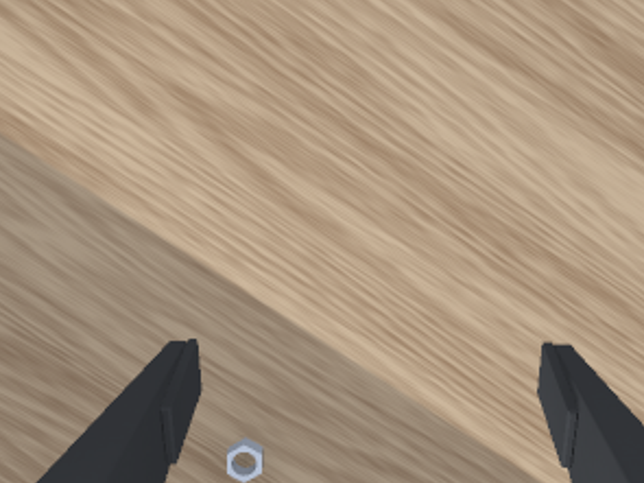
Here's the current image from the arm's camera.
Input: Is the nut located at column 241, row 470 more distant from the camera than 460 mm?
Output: No
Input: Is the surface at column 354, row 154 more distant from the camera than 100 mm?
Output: Yes
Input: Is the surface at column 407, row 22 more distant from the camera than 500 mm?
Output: No
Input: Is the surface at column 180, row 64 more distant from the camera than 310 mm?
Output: No
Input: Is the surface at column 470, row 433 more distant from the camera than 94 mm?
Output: Yes
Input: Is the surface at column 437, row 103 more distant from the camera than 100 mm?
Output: Yes
